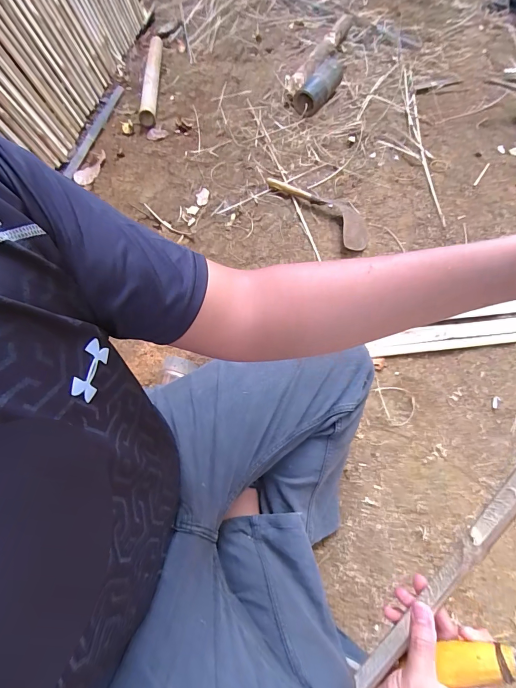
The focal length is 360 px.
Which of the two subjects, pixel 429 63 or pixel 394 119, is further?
pixel 429 63

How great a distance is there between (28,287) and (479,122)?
1669 millimetres

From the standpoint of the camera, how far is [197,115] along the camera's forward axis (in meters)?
1.414

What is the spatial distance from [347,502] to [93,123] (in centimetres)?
155.9

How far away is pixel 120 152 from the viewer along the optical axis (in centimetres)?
126.8

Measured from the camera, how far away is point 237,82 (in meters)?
1.514

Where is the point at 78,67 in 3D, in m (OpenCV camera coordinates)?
(-0.702, -1.084, 1.395)

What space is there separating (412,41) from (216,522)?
2.012 m

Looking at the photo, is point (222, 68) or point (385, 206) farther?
point (222, 68)

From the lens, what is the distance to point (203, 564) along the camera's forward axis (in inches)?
19.13

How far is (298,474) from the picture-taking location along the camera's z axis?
59.9cm

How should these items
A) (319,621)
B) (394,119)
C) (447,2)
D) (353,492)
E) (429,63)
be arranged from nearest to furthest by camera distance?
1. (319,621)
2. (353,492)
3. (394,119)
4. (429,63)
5. (447,2)

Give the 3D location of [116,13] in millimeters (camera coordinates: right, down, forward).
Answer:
(-668, -1556, 1678)

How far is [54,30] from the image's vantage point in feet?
4.270

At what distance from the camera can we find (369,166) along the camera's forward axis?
121.7 centimetres

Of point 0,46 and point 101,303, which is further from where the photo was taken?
point 0,46

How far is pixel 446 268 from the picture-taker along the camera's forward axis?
0.285m

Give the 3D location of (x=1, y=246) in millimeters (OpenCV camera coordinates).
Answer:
(-148, -57, 206)

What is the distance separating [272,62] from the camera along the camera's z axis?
160.4 centimetres

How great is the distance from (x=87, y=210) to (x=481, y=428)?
2.892 ft

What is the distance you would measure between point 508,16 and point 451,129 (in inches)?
35.42

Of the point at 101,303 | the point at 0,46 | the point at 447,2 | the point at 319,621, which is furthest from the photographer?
the point at 447,2

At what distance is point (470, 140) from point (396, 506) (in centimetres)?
131.4
